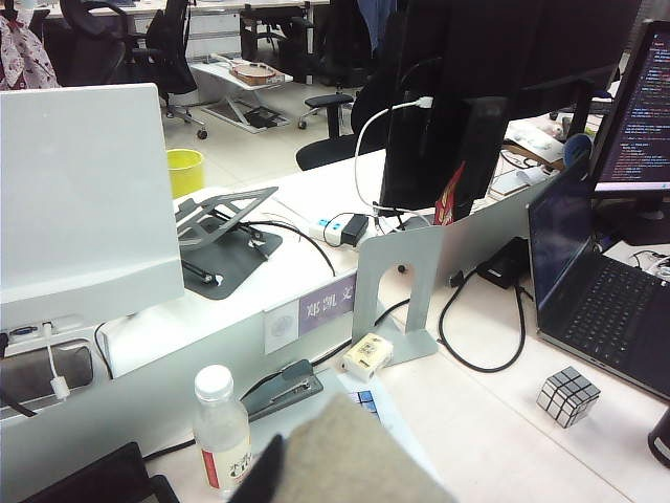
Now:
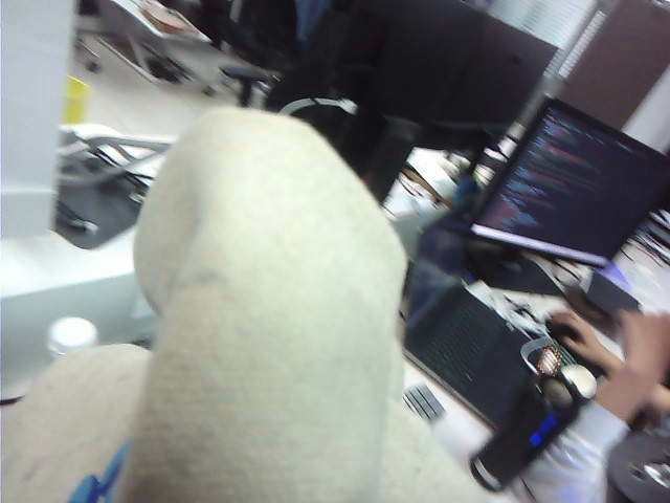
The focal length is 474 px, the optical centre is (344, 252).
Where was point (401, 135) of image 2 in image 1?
[489, 113]
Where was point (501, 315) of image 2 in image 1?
[653, 274]
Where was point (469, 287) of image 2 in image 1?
[608, 252]
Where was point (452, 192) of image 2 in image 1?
[562, 154]
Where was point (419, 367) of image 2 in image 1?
[561, 348]
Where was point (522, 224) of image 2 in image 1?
[653, 168]
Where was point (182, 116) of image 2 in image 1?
[285, 155]
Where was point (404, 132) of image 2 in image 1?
[492, 109]
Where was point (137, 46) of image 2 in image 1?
[235, 105]
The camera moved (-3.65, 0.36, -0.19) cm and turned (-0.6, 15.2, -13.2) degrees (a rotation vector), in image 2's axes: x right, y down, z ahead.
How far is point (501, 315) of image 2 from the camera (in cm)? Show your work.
In image 1: (653, 274)
Lens distortion: small
Without the rotation = (653, 274) rotated by (0.6, -15.2, 13.2) degrees = (487, 315)
Disparity in x = 487 - 501 = -14 px
Pixels from centre = 487 - 344 = 143 px
Depth = (focal length × move right - pixels from centre × move ahead) / disparity = (474 × (-3.65) - 143 × (-0.19)) / (-14) = (-1730.1 - (-27.17)) / (-14) = -1702.93 / (-14) = 121.6 cm
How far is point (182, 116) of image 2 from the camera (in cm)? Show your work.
In image 1: (285, 155)
Lens distortion: small
Without the rotation = (285, 155) rotated by (0.6, -15.2, 13.2) degrees = (177, 117)
Disparity in x = 177 - 182 = -5 px, too small to triangulate
Depth by eye ≈ 322.3 cm
